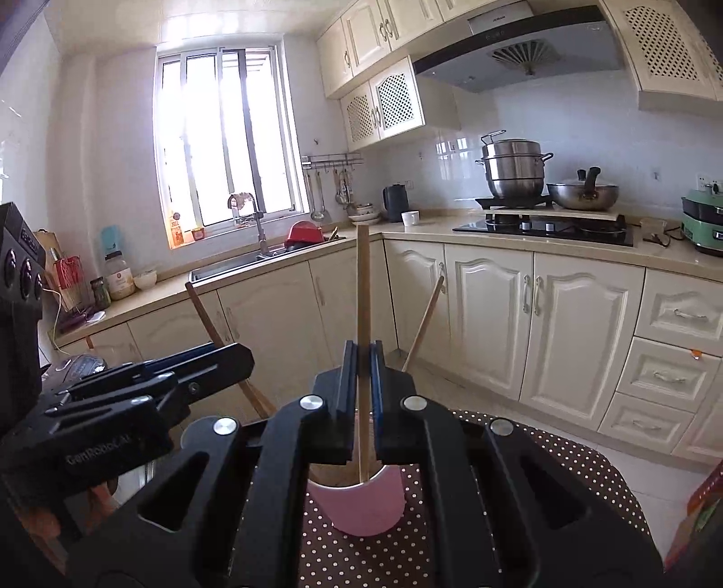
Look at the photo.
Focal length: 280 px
i need the depth for the spot at <204, 98>
Measure in meters. A rough figure will do.
The depth at the spot at <204, 98> is 1.3 m.

the spot at <306, 301> or the pale chopstick at <363, 290> nearer to camera
Of the spot at <306, 301> and the pale chopstick at <363, 290>, the one in front from the camera's view is the pale chopstick at <363, 290>.

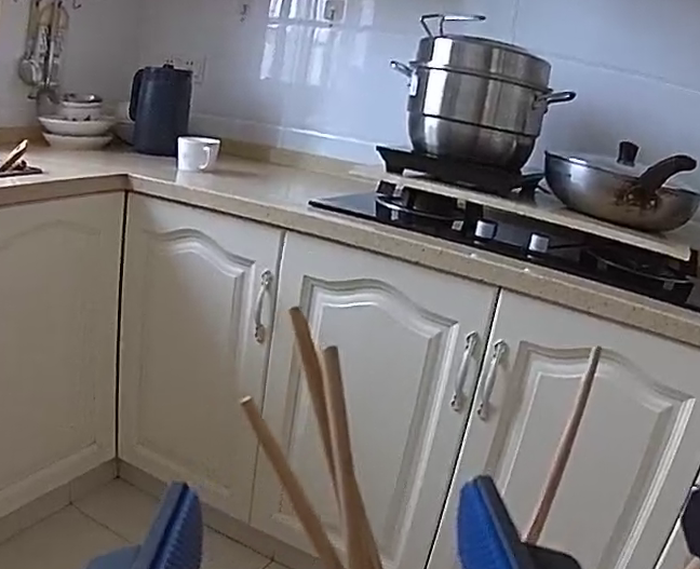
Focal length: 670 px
i need the depth for the spot at <99, 29>
Measure in meters. A rough figure will do.
The depth at the spot at <99, 29> is 1.8 m.

the spot at <415, 112> or the spot at <571, 482> nearer to camera
Of the spot at <415, 112> and the spot at <571, 482>, the one in front from the camera's view is the spot at <571, 482>.

